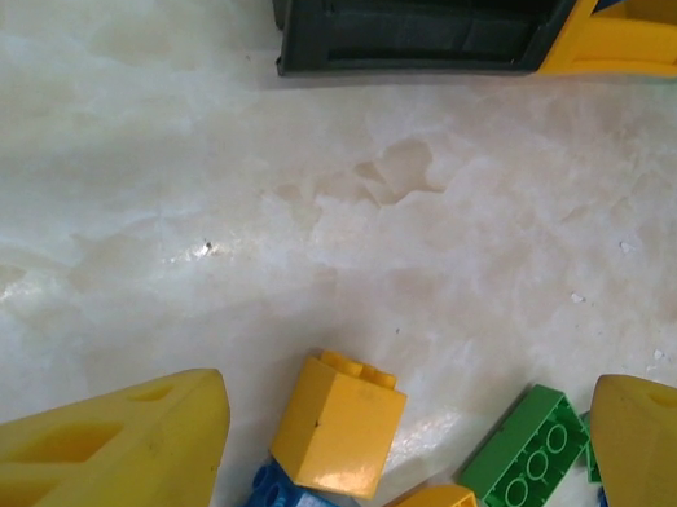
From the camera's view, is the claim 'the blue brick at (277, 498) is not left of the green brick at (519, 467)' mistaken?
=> yes
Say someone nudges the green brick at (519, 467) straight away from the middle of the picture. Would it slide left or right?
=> right
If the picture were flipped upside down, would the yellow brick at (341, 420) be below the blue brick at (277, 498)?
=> yes
